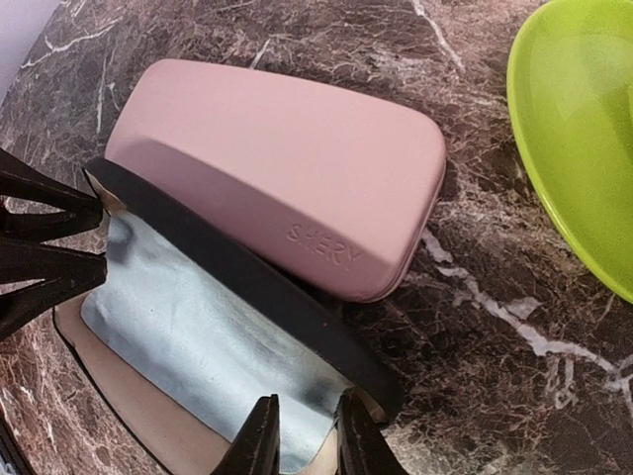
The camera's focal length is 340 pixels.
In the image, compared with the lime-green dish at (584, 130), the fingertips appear lower.
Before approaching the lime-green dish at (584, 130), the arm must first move 11.6cm right and 8.3cm up.
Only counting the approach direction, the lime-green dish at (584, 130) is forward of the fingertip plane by 5.2cm.
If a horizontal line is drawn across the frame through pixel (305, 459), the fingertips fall above it.
